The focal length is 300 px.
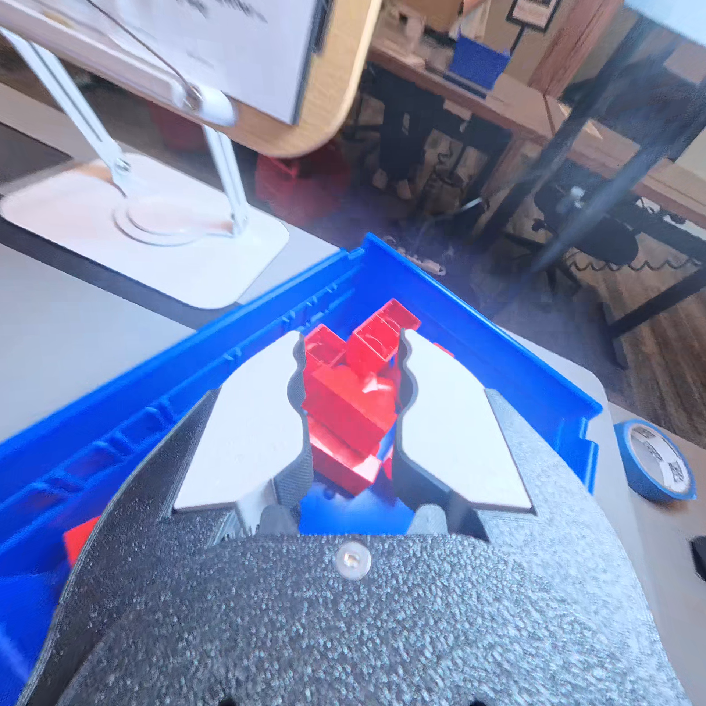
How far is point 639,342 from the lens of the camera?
1.929 meters

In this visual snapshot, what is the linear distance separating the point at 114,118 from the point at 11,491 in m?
2.326

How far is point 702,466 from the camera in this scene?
411 millimetres

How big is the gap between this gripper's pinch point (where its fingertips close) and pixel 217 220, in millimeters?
284

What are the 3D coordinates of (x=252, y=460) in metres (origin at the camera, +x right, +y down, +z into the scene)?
(-0.024, 0.026, 0.071)

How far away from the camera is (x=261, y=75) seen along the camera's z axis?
0.162 m

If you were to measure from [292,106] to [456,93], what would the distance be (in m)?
1.220

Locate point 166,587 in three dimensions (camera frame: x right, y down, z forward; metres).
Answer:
(-0.029, 0.037, 0.047)

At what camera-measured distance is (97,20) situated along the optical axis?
6.37 inches

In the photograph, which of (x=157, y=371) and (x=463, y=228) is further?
(x=463, y=228)

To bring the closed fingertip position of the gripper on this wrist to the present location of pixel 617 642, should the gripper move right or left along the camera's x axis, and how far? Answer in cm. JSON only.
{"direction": "right", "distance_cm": 4.0}

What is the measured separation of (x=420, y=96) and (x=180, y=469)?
1523 mm

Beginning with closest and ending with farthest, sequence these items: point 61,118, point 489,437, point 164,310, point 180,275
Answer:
point 489,437, point 164,310, point 180,275, point 61,118

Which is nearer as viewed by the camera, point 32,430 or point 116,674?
point 116,674

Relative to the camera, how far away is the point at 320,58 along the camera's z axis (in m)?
0.156

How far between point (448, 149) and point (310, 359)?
2796mm

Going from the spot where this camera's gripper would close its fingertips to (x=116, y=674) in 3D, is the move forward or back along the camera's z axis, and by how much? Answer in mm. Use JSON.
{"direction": "back", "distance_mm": 106}

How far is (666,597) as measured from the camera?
289 millimetres

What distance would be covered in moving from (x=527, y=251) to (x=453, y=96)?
49.43 inches

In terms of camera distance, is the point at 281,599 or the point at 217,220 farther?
the point at 217,220

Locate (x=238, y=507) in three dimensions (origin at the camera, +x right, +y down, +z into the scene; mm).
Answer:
(-24, 32, 62)

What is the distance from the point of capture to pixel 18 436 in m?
0.108

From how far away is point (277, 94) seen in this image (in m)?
0.166

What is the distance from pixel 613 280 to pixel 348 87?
2989 millimetres

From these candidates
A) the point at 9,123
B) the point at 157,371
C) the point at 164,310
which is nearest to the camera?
the point at 157,371

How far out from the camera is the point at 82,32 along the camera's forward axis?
6.43 inches

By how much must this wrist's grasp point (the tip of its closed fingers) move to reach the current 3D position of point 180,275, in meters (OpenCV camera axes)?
(-0.166, -0.067, 0.142)
